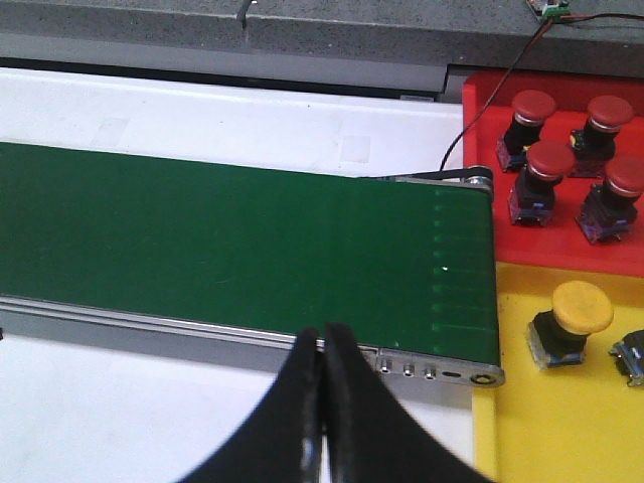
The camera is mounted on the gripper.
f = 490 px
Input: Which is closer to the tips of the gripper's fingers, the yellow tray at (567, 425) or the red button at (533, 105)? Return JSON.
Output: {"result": "yellow tray"}
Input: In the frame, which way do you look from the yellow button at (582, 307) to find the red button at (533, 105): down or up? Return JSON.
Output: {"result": "up"}
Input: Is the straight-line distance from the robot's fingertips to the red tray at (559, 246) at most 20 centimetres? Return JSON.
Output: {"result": false}
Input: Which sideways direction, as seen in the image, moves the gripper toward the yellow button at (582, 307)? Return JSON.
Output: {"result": "right"}
